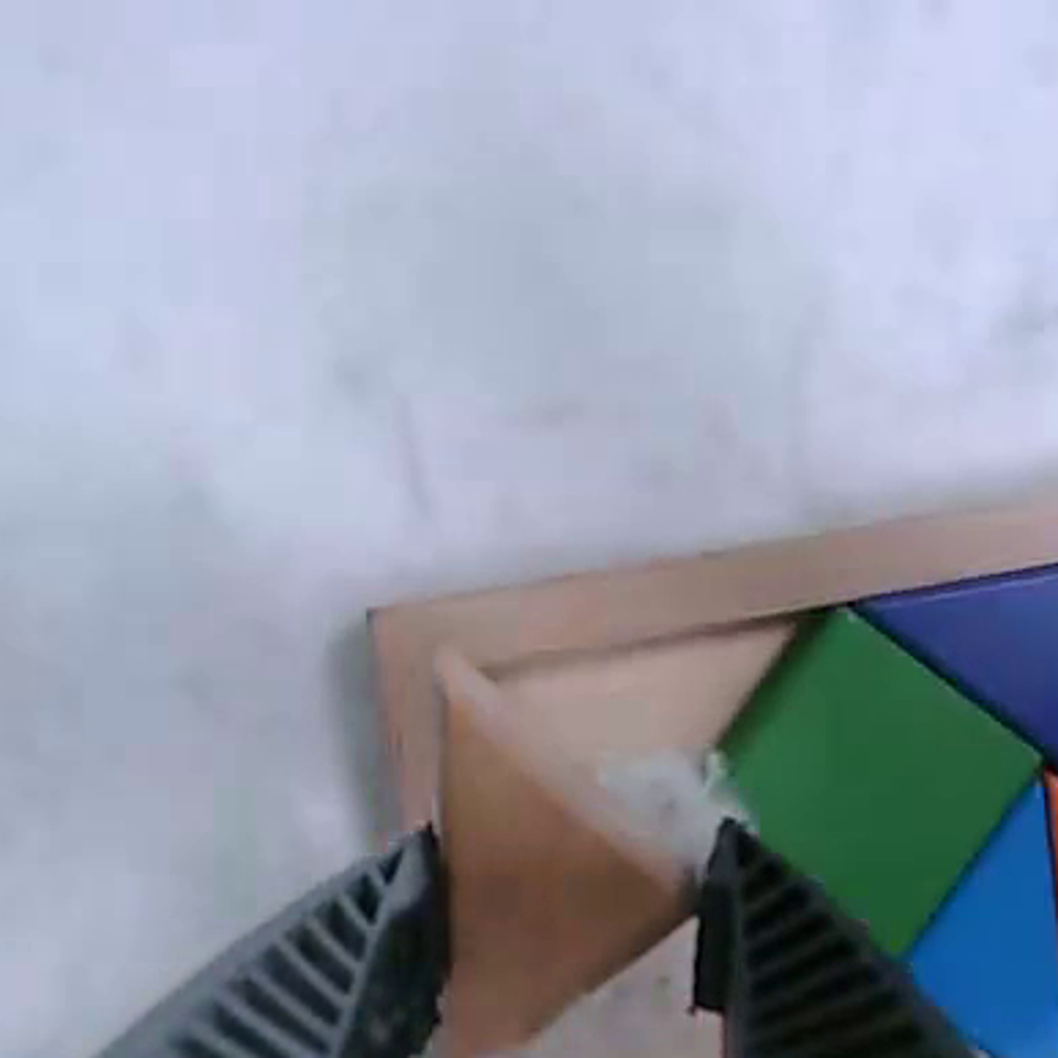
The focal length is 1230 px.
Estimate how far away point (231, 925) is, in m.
0.161
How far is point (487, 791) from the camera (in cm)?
11.9
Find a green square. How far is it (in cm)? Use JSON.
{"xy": [876, 777], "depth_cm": 15.9}
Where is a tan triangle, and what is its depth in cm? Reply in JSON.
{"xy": [559, 895], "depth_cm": 12.1}
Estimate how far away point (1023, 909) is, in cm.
16.2
